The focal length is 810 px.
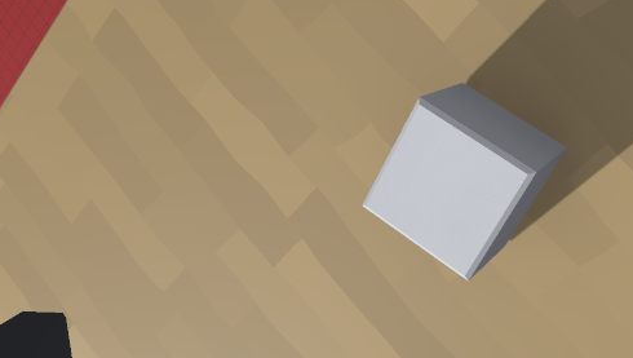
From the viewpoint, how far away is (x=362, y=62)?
0.934ft

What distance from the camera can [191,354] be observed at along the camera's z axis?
1.165 ft

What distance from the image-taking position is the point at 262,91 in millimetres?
308

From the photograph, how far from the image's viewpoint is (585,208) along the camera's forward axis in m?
0.26

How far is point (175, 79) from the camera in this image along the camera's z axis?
0.33 meters

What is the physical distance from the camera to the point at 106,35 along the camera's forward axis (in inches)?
13.41

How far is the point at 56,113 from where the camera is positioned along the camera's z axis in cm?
36.5

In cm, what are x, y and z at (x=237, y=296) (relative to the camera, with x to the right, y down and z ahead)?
(-3.2, 4.8, 33.6)

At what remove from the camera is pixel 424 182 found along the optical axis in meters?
0.24
